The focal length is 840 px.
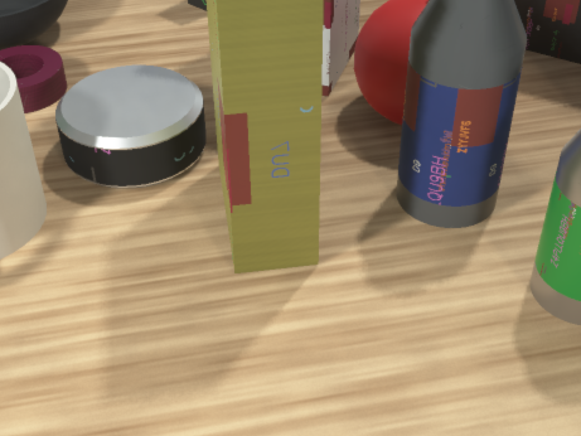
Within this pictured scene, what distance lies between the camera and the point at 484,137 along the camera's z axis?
40.7cm

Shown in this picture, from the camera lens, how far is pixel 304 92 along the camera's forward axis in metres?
0.35

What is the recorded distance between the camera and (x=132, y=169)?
0.46 m

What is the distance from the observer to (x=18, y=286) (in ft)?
1.35

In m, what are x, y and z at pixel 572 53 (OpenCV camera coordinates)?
(0.188, -0.110, 0.565)

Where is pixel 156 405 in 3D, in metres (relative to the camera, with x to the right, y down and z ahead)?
(-0.057, 0.080, 0.358)

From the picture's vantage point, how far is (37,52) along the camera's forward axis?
0.55 meters

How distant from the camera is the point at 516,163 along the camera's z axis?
1.592ft

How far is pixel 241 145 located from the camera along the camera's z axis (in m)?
0.37

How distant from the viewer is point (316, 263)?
42.1 centimetres

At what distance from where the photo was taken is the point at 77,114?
0.47 m
